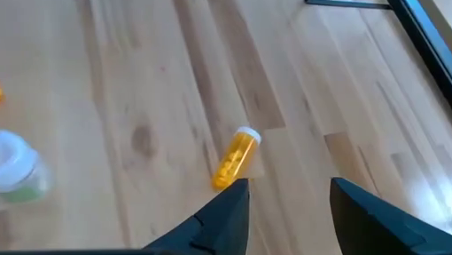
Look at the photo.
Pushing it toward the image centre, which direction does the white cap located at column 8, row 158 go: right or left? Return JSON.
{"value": "right"}

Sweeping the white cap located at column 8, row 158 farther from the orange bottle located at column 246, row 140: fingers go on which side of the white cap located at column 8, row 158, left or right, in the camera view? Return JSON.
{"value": "right"}

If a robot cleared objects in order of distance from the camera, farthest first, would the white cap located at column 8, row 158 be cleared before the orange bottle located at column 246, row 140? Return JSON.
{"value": "no"}

